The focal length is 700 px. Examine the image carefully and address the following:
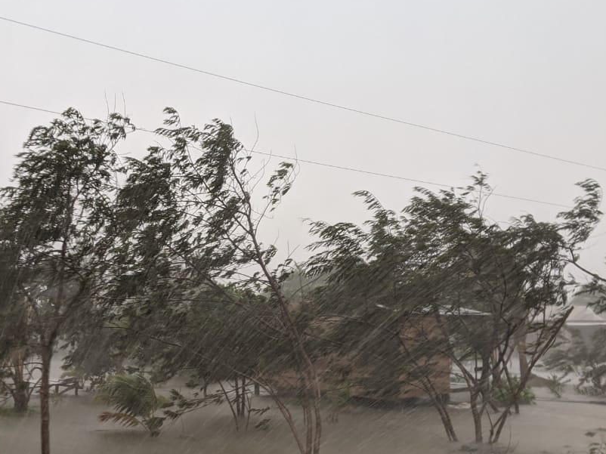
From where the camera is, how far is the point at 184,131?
29.3 feet

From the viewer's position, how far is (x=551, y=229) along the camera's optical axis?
13.2 metres

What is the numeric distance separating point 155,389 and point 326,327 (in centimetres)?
309

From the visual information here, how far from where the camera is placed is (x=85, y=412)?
40.3 ft

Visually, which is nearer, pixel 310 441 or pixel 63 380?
pixel 63 380

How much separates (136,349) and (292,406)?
4.53 m

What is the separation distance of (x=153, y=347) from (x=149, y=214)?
2.40m

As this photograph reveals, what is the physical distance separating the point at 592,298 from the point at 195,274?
10865 mm

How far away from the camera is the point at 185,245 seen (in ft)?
30.1

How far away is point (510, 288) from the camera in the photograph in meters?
13.3

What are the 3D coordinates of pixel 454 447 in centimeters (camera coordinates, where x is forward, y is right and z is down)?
(1366, 292, 427)

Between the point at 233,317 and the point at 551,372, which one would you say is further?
the point at 551,372

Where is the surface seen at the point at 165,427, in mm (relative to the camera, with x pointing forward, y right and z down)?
(12414, -2486, 3652)

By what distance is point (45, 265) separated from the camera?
760cm

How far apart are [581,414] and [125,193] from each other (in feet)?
49.4

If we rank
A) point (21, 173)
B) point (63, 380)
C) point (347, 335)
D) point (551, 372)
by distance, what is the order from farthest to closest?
point (551, 372), point (347, 335), point (63, 380), point (21, 173)

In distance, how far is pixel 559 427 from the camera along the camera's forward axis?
53.4 feet

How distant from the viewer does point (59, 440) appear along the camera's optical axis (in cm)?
1107

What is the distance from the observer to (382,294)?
12.5m

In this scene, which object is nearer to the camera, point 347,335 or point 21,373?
point 21,373

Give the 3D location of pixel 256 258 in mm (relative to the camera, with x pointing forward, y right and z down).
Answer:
(10312, -686, 468)

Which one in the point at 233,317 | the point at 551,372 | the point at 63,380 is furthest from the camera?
the point at 551,372

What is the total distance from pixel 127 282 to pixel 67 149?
5.93 feet
